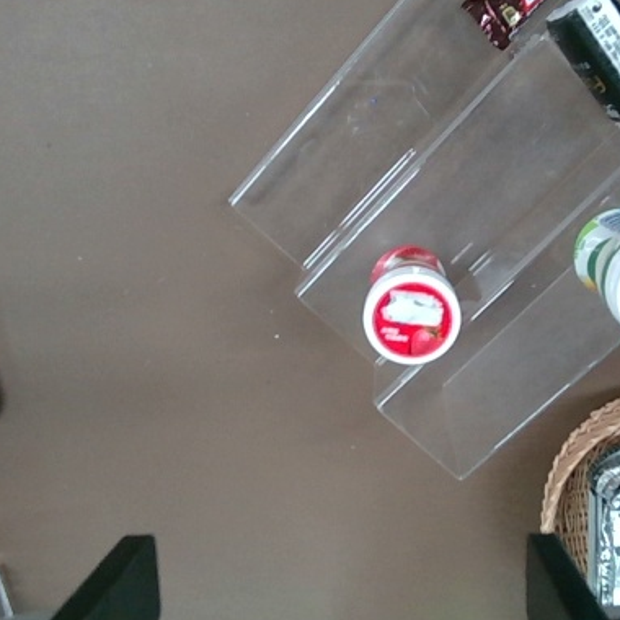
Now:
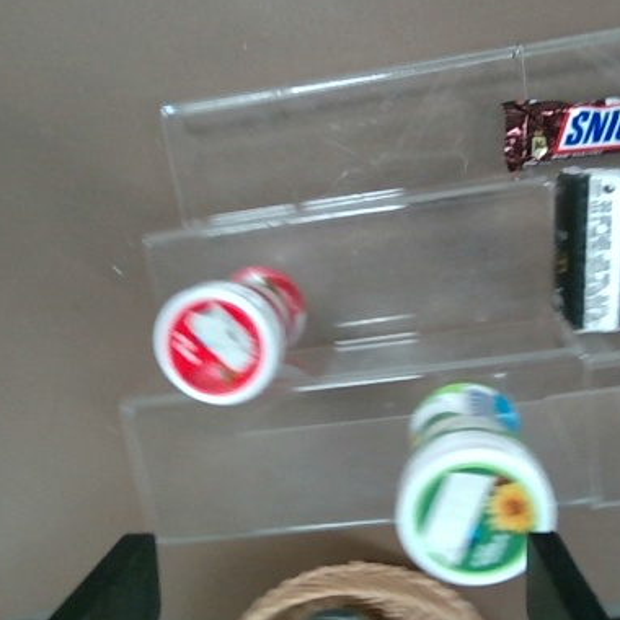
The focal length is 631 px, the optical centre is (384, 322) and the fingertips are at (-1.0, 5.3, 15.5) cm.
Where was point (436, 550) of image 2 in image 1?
out of view
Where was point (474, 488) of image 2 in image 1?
out of view
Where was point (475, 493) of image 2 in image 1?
out of view
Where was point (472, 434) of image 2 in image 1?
out of view
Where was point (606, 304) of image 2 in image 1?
out of view
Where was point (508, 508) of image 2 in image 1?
out of view
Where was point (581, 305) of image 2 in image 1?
out of view
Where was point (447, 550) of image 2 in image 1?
out of view
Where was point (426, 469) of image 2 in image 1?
[619, 285]
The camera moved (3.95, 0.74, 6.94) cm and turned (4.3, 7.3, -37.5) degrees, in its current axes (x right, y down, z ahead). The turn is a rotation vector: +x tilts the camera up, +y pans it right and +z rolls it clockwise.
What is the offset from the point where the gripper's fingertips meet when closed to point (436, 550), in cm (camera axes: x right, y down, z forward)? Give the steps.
In image 1: out of view, so can't triangulate
Depth by eye ≈ 22.6 cm
Right of the camera = (x - centre x) * depth / focal length = (436 - 384) * 22.6 / 631 = 1.9 cm
Down from the camera = (y - centre y) * depth / focal length = (550 - 322) * 22.6 / 631 = 8.2 cm
From the fingertips = (right, down, depth) - fingertips = (1.9, 8.2, 22.6) - (-1.0, 5.3, 15.5) = (2.9, 2.9, 7.1) cm
Is that point where the fingertips would close? no
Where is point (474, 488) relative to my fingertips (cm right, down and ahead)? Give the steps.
In image 1: out of view, so can't triangulate
Depth by eye ≈ 22.1 cm
Right of the camera = (x - centre x) * depth / focal length = (474 - 384) * 22.1 / 631 = 3.2 cm
Down from the camera = (y - centre y) * depth / focal length = (488 - 322) * 22.1 / 631 = 5.8 cm
From the fingertips = (right, down, depth) - fingertips = (3.2, 5.8, 22.1) - (-1.0, 5.3, 15.5) = (4.2, 0.5, 6.6) cm
Is that point where the fingertips would close? no
